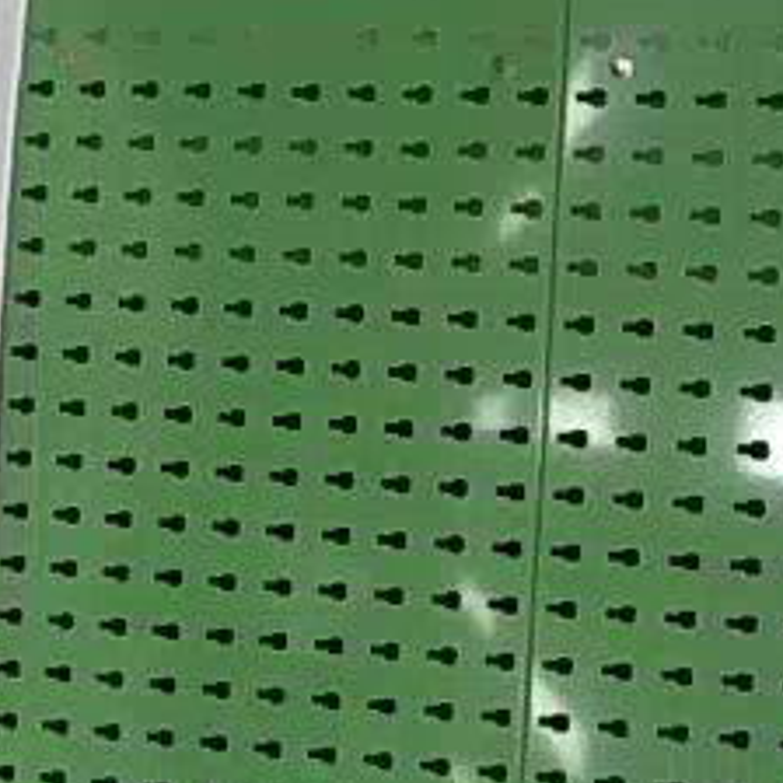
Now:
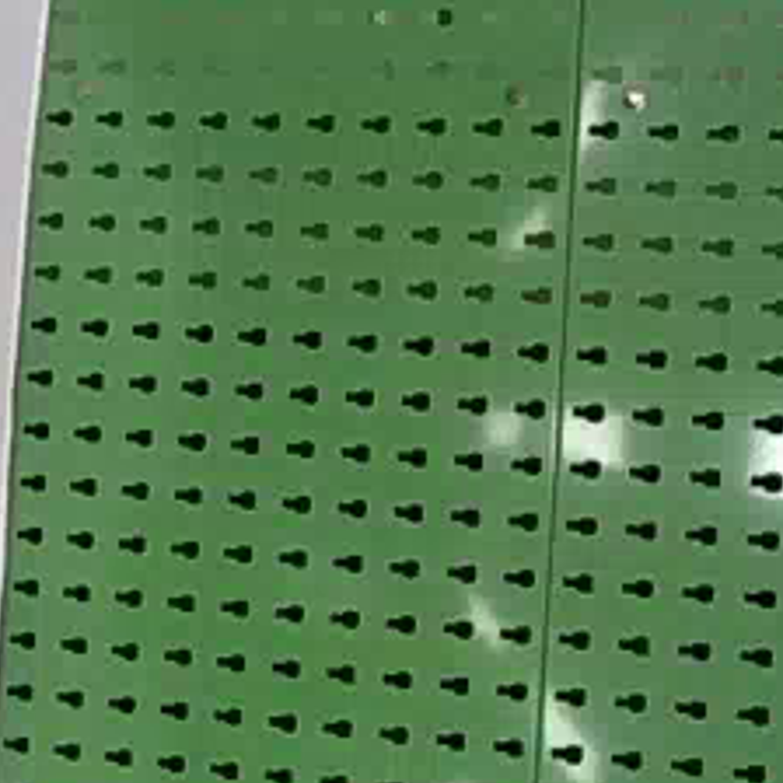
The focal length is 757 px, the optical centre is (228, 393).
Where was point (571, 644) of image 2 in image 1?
[558, 614]
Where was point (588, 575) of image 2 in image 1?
[575, 544]
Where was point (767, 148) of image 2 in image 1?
[754, 115]
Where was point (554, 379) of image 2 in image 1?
[541, 349]
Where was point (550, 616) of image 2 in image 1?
[537, 587]
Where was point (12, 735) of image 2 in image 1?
[0, 711]
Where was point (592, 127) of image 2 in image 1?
[579, 95]
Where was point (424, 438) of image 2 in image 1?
[411, 409]
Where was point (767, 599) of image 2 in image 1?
[752, 566]
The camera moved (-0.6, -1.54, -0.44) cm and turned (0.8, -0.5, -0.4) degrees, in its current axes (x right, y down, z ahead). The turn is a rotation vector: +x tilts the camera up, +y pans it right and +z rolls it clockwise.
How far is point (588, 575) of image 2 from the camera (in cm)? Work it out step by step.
Match in image 1: (575, 544)
Lens distortion: small
With the camera's turn undone = (575, 544) rotated by (-0.8, 0.5, 0.4) degrees = (583, 558)
Disparity in y = 558 - 575 = -17 px
Pixels from centre = 558 - 393 = 165 px
Depth = (focal length · move down - pixels from centre · move ahead) / disparity = (757 · (-1.54) - 165 · (-0.44)) / (-17) = (-1165.78 - (-72.6)) / (-17) = -1093.18 / (-17) = 64.3 cm
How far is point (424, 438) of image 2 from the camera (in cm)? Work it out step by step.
Match in image 1: (411, 409)
Lens distortion: small
With the camera's turn undone = (411, 409) rotated by (-0.8, 0.5, 0.4) degrees = (418, 421)
Disparity in y = 421 - 438 = -17 px
Pixels from centre = 421 - 393 = 28 px
Depth = (focal length · move down - pixels from centre · move ahead) / disparity = (757 · (-1.54) - 28 · (-0.44)) / (-17) = (-1165.78 - (-12.32)) / (-17) = -1153.46 / (-17) = 67.9 cm
